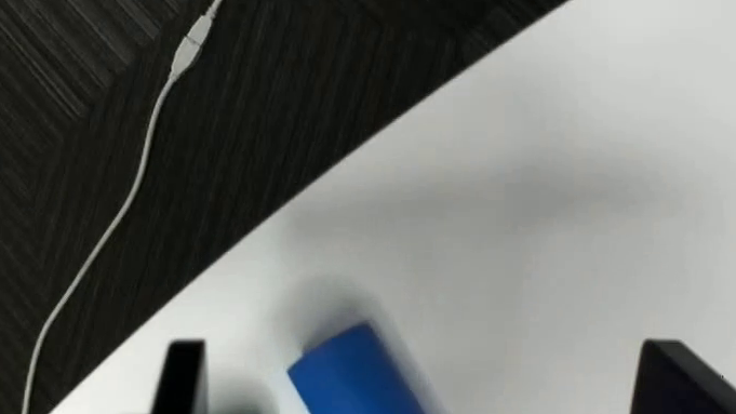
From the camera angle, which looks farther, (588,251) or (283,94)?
(283,94)

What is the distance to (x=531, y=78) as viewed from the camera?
25.7cm

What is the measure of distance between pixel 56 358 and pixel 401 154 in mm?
936

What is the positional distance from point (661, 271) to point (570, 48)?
0.07m

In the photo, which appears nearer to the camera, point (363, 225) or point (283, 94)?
point (363, 225)

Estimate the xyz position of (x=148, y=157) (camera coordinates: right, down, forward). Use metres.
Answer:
(-0.296, -0.068, 1.053)

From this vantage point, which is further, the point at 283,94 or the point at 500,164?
the point at 283,94

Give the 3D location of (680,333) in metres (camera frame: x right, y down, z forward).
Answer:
(0.090, 0.037, 0.241)

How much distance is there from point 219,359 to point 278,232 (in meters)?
0.05

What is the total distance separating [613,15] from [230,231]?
82.4 centimetres

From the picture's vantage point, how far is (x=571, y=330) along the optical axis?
0.806 feet

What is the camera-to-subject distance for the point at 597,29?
0.26 meters

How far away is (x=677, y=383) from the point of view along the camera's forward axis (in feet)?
0.48

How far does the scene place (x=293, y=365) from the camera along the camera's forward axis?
231 mm

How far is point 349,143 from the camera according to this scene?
3.374ft

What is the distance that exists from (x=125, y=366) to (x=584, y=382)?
0.15m

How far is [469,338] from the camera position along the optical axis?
0.25m

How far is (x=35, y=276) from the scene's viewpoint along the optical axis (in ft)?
3.45

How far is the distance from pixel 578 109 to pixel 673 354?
116 mm

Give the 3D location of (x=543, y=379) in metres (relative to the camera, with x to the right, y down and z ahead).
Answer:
(0.052, 0.053, 0.245)

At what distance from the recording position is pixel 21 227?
1061mm
